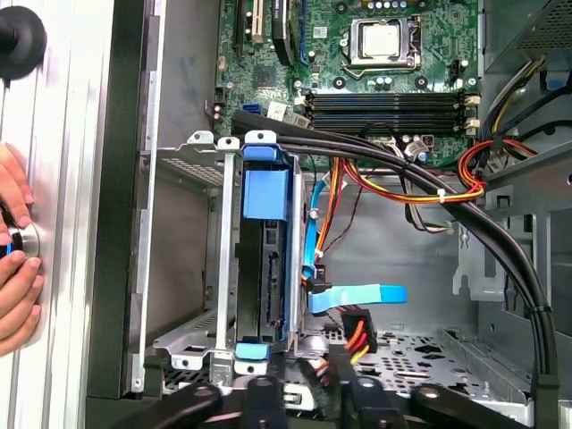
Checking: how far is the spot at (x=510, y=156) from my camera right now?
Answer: About 31.2 centimeters.
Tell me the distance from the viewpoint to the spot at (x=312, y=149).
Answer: The camera is 26.1 centimeters from the spot at (x=312, y=149).
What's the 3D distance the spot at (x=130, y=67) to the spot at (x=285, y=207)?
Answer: Approximately 11.2 centimeters.
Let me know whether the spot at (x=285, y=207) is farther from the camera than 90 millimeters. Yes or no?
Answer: Yes.
